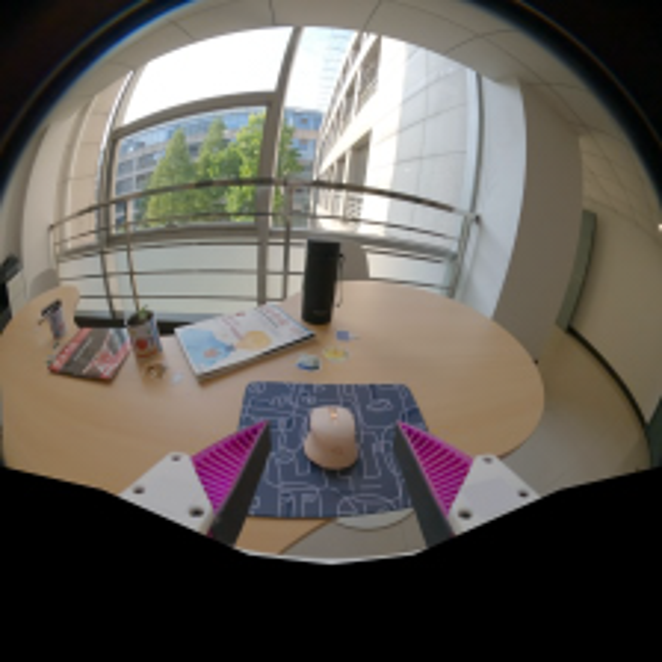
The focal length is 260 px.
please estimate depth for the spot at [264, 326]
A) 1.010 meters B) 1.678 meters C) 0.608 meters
C)
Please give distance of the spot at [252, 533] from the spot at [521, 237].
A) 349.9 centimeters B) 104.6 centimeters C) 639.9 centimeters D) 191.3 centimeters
D)
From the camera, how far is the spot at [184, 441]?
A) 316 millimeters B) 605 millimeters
A)
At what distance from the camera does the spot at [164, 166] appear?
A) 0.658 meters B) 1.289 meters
B)
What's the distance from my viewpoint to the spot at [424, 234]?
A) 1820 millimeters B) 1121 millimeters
A)
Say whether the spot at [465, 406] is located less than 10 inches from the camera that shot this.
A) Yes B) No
B)
